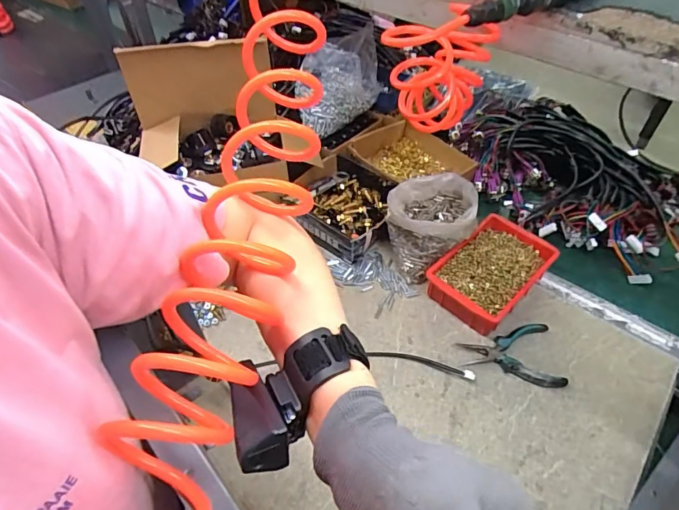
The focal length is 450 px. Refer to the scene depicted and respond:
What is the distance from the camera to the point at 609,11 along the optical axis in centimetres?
54.7

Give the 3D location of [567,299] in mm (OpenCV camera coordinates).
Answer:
(384, 76, 761)

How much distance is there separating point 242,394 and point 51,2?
6.288ft

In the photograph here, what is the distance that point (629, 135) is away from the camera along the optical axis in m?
1.051

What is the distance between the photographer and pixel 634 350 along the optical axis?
2.268ft

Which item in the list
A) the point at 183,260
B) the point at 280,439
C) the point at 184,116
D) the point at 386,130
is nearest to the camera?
the point at 280,439

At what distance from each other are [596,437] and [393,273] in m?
0.379

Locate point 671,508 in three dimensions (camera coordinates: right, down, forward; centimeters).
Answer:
(39.6, 30.2, 53.7)

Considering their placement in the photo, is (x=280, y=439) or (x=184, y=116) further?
(x=184, y=116)

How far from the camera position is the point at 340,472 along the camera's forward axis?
233 millimetres

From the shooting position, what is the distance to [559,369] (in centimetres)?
67.2

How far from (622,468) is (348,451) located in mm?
533

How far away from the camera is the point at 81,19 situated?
1.605m

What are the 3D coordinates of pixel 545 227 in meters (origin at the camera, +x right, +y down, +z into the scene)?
(0.370, -0.049, 0.809)

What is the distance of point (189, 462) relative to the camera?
28.5cm

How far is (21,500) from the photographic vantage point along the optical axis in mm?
213

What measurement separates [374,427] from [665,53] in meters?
0.527

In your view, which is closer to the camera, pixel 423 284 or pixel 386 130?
pixel 423 284

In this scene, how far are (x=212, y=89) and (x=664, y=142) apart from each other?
3.330 ft

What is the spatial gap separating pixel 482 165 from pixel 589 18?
37.6cm

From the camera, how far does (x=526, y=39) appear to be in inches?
22.93

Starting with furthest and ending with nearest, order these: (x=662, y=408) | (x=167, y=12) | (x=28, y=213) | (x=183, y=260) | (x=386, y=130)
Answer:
(x=167, y=12) → (x=386, y=130) → (x=662, y=408) → (x=183, y=260) → (x=28, y=213)

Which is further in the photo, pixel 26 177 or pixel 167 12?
pixel 167 12
